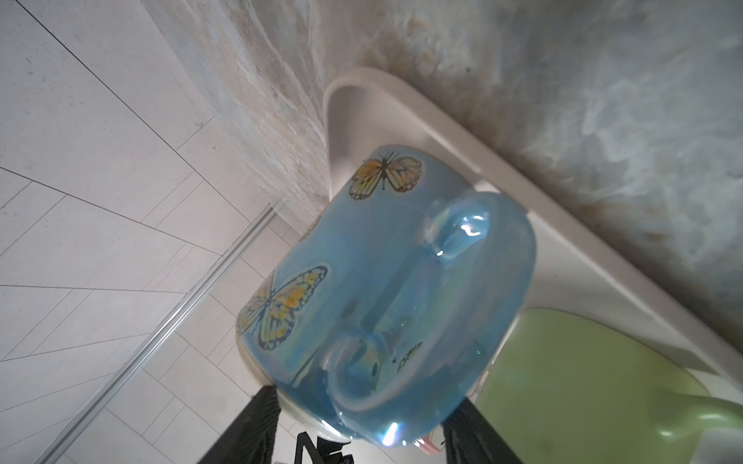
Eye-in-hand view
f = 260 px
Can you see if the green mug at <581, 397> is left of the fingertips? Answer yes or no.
No.
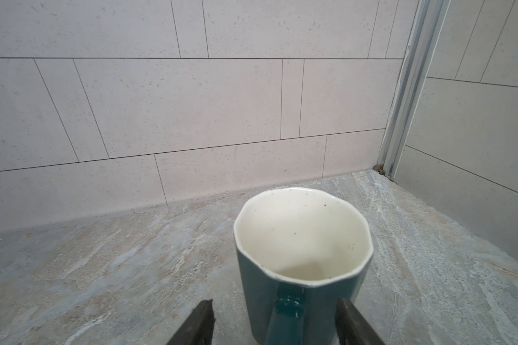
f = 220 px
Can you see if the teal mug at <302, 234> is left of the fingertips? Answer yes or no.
No.
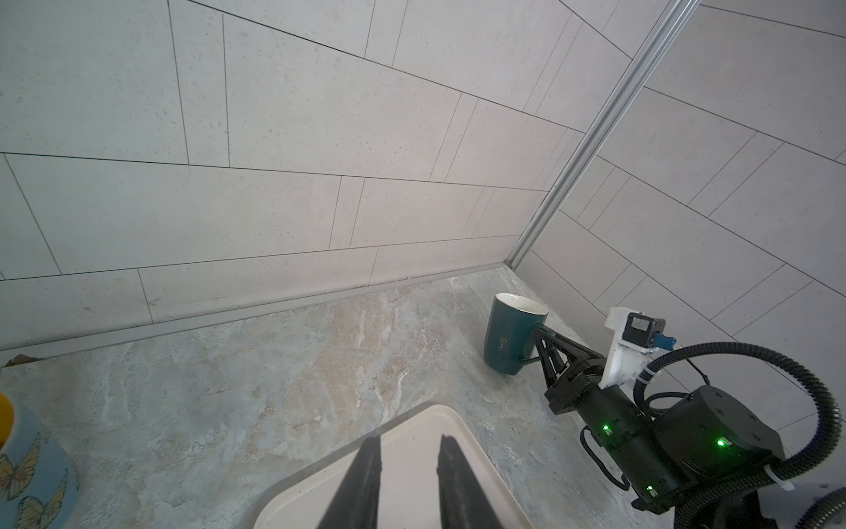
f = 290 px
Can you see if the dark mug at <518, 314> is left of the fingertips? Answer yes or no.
No.
